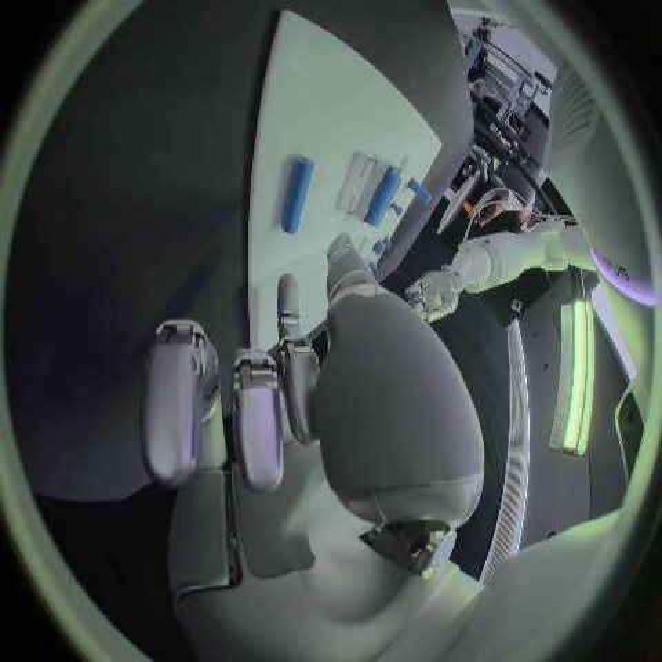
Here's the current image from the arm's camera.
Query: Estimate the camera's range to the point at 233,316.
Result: about 188 mm
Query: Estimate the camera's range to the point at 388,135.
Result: about 157 mm
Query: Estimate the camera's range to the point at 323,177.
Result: about 146 mm
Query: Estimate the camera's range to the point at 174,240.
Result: about 90 mm
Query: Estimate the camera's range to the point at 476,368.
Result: about 1444 mm
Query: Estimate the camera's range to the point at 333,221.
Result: about 203 mm
